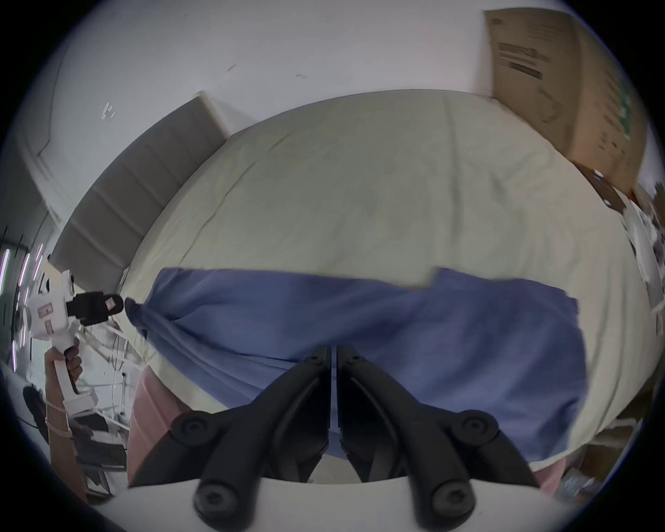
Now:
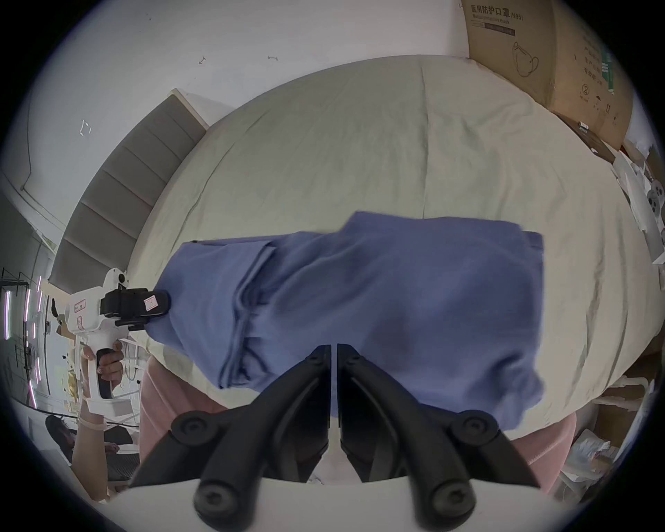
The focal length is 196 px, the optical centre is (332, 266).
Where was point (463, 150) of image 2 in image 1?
[490, 205]
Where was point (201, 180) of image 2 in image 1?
[218, 193]
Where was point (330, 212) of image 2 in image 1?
[357, 258]
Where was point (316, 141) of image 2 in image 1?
[344, 175]
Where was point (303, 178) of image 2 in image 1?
[330, 215]
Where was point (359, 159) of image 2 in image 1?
[389, 204]
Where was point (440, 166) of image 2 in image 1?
[468, 222]
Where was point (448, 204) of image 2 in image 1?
[473, 264]
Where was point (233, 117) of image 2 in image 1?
[257, 131]
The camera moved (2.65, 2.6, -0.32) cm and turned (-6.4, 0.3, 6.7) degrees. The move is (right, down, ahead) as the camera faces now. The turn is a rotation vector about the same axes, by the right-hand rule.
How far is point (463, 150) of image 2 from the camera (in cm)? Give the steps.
In image 1: (490, 205)
Lens distortion: too large to triangulate
Depth by eye ≈ 19.7 cm
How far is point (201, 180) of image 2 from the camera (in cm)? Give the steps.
In image 1: (218, 193)
Lens distortion: too large to triangulate
Depth by eye ≈ 42.8 cm
